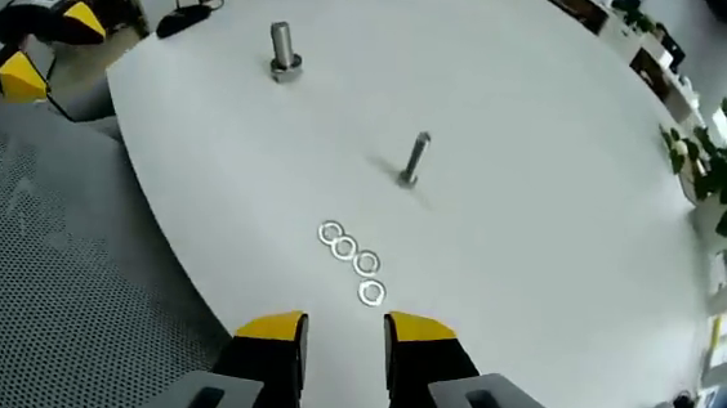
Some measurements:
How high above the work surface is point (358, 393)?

about 0.0 centimetres

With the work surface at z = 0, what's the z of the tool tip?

about 5.2 centimetres

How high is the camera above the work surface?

about 19.1 centimetres

